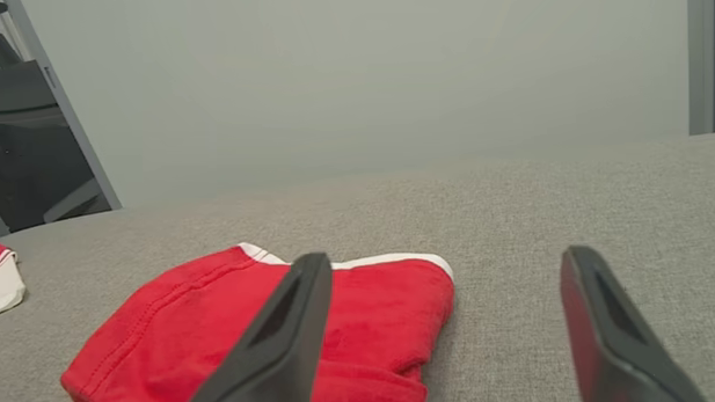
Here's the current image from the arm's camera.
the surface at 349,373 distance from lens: 24 centimeters
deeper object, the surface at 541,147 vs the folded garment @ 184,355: The surface at 541,147
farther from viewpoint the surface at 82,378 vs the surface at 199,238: The surface at 199,238
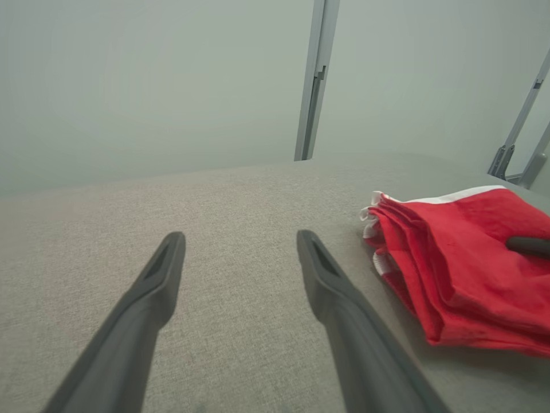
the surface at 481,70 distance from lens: 100 centimeters
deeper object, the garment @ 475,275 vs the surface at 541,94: The surface at 541,94
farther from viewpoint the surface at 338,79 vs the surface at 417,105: The surface at 417,105
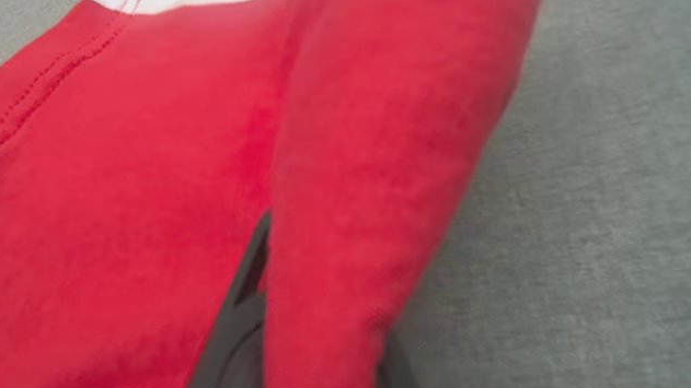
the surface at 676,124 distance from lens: 13 centimeters
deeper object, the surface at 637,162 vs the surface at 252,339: The surface at 637,162
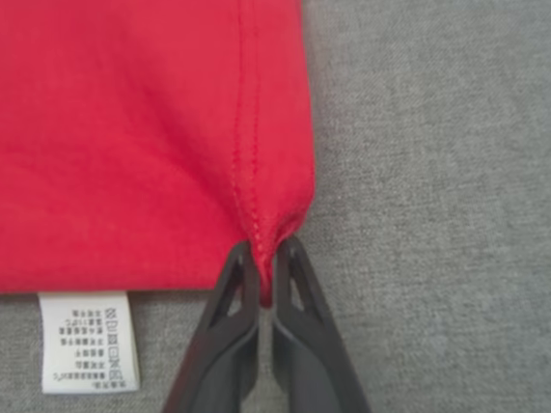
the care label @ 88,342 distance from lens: 12 centimeters
